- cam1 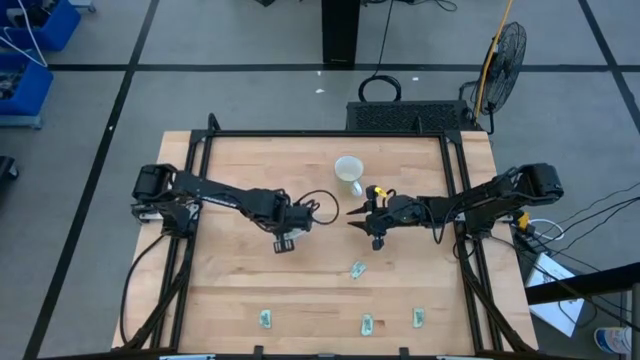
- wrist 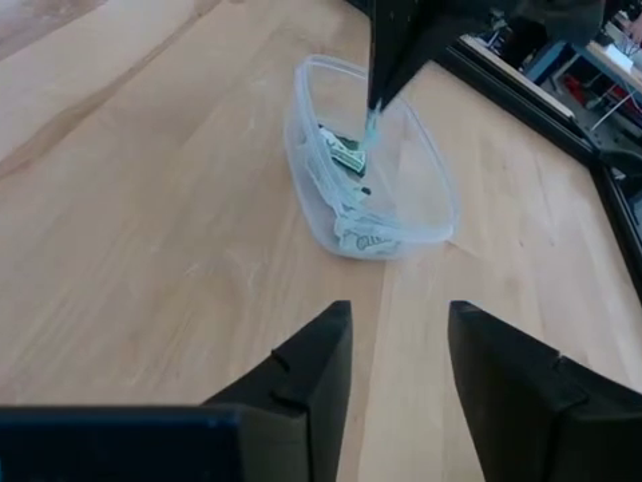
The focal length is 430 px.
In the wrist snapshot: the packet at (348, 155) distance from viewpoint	12.1 inches
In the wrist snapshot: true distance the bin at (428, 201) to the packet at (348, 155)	3.1 inches
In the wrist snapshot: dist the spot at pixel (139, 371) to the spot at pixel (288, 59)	11.1 inches
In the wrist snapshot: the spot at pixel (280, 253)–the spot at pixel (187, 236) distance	1.9 inches
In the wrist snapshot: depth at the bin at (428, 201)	13.4 inches
